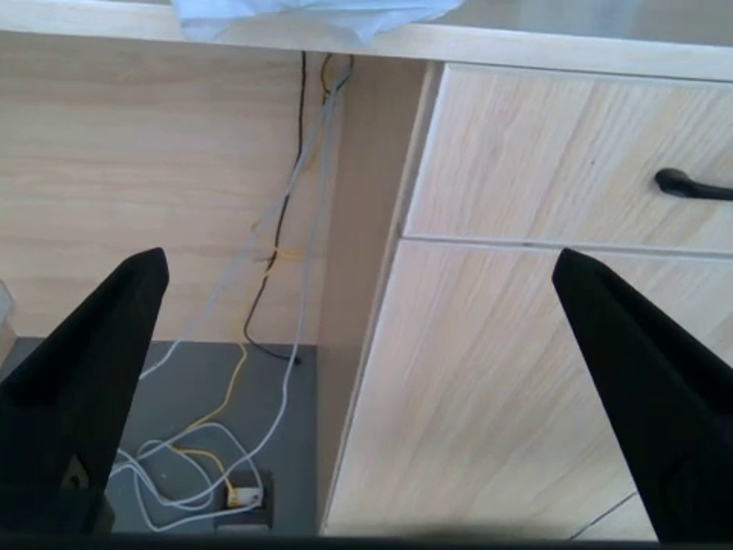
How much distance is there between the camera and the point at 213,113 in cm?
79.5

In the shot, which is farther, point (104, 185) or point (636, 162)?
point (104, 185)

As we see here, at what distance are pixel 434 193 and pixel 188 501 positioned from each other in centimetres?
90.9

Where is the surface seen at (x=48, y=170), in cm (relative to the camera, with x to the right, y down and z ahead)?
(-55.2, -18.2, 84.7)

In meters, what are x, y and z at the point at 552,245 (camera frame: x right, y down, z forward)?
(0.132, -0.020, 0.372)

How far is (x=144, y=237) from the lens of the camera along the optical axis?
966mm

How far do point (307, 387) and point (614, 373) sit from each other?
1.081 m

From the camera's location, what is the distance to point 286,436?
3.535ft

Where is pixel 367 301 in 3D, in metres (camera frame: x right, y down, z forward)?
(0.001, 0.025, 0.447)

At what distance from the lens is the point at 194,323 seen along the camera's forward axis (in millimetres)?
1153

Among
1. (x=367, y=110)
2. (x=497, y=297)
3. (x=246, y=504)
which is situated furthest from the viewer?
(x=246, y=504)

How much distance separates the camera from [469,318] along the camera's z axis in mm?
427

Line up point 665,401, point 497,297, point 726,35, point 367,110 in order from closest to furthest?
point 665,401 → point 726,35 → point 497,297 → point 367,110

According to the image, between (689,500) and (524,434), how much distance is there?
525 mm

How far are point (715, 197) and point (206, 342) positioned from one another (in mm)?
1074

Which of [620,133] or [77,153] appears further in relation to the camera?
[77,153]

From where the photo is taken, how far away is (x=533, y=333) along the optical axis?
446 millimetres

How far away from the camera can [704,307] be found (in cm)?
43.1

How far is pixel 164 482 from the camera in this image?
0.995m

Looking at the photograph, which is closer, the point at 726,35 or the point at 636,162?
the point at 726,35

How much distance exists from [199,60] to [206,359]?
26.81 inches

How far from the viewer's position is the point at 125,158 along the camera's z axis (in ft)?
2.753

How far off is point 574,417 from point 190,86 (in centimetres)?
68.9
